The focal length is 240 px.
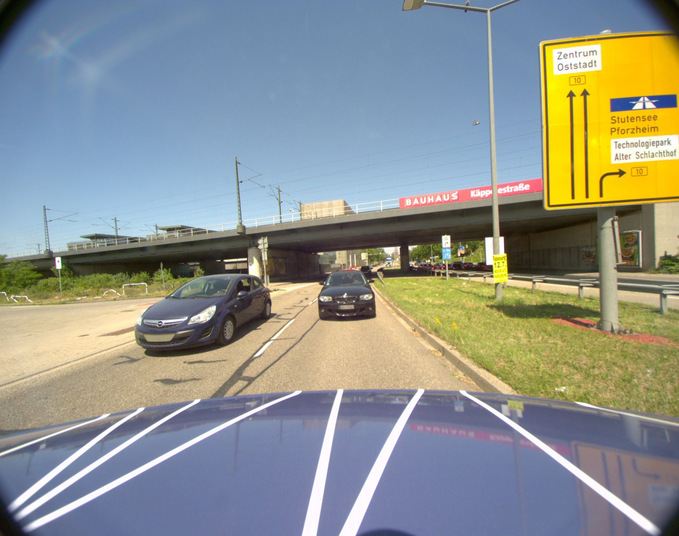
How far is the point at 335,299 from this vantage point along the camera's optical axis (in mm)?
6862

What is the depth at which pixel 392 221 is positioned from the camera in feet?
81.0

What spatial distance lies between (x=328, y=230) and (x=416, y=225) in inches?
375

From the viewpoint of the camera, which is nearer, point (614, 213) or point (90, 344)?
point (614, 213)

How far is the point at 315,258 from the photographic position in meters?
52.9

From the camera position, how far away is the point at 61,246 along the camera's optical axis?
42.3 meters

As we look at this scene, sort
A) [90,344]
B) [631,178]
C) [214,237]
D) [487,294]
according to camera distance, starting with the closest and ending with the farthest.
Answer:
[631,178], [90,344], [487,294], [214,237]

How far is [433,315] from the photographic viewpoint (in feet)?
22.4

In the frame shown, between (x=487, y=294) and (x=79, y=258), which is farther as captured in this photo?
(x=79, y=258)

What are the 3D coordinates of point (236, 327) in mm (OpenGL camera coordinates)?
(-2368, -1281, -5419)

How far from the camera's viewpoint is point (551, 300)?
28.3 feet

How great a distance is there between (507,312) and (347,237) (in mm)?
21058

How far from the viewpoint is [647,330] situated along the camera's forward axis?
492cm

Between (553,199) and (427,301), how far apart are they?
607 cm

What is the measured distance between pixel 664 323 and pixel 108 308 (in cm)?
2330

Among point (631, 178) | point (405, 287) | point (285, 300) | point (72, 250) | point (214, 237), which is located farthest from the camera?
point (72, 250)

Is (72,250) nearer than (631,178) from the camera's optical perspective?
No

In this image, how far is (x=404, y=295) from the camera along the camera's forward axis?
37.7 feet

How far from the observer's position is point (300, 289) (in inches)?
804

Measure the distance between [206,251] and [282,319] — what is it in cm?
3233

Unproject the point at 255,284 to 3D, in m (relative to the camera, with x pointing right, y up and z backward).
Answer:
(-2.53, -0.42, -7.06)

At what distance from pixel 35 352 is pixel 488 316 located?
11.3 m

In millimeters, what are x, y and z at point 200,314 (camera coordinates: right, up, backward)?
(-2734, -848, -4629)
